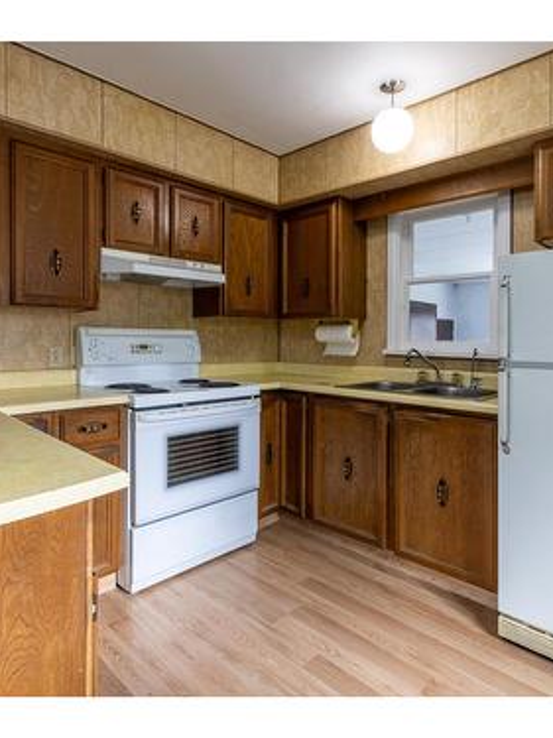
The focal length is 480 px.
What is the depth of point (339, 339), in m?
3.289
